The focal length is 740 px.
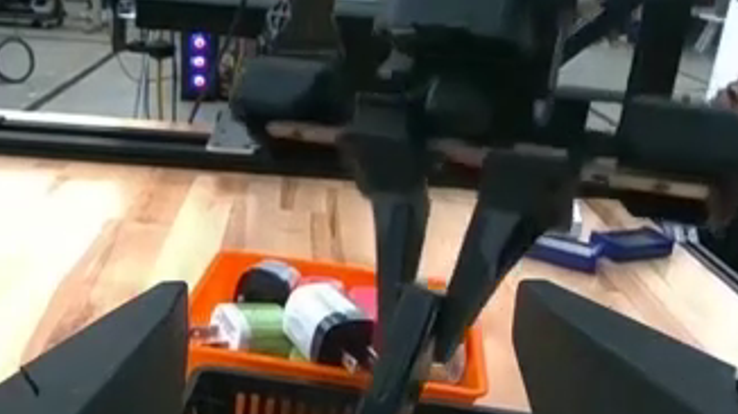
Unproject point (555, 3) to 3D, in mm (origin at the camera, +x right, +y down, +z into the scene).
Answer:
(59, -66, 241)

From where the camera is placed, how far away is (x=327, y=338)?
334mm

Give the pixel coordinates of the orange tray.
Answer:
[270, 369]

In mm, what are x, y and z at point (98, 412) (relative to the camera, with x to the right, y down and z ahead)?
(-26, 20, 68)

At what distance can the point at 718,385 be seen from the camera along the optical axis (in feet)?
0.25

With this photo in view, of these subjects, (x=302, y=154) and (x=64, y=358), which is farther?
(x=302, y=154)

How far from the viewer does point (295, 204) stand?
0.68m

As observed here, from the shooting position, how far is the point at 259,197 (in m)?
0.68

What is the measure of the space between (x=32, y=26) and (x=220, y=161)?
4.02m

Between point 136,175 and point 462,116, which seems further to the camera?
point 136,175

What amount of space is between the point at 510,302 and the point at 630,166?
0.30 metres

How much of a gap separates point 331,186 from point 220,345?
39.2 cm

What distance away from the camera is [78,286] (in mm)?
490

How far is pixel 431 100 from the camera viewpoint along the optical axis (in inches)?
11.07

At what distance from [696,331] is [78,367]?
1.751 feet

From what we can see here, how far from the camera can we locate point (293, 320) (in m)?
0.35

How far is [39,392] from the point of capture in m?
0.07

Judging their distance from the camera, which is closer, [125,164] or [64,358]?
[64,358]
